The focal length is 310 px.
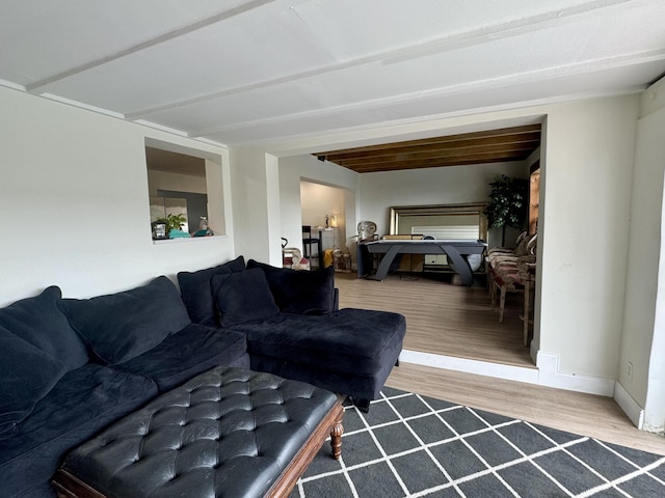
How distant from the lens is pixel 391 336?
86.9 inches

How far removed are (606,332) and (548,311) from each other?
0.37m

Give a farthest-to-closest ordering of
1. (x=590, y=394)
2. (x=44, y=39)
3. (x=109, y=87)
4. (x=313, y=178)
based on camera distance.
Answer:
1. (x=313, y=178)
2. (x=590, y=394)
3. (x=109, y=87)
4. (x=44, y=39)

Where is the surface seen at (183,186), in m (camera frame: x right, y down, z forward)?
(-3.38, -1.43, 6.95)

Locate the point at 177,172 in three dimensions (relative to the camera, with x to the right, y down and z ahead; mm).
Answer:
(-3425, -1684, 6750)

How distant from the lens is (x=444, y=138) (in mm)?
3893

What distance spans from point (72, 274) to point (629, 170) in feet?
12.6

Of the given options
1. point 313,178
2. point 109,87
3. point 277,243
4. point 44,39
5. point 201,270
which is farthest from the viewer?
point 313,178

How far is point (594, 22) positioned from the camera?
51.2 inches

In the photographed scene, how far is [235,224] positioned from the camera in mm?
3514

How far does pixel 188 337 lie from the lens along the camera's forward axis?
7.17 feet

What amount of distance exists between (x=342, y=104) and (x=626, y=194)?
6.62 ft

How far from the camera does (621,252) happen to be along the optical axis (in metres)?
2.08

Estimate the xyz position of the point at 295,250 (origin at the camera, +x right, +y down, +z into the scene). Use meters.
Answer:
(-0.54, 0.02, 4.51)

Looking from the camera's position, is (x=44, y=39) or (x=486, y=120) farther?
(x=486, y=120)

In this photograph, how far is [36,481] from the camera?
119 cm

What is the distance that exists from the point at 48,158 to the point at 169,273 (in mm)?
1227

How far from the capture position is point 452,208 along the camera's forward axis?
20.9 feet

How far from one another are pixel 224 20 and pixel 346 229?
601cm

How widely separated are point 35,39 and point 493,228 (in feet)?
21.5

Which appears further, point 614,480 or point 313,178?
point 313,178

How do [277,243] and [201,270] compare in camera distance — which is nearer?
[201,270]

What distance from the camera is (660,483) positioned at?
4.81 feet
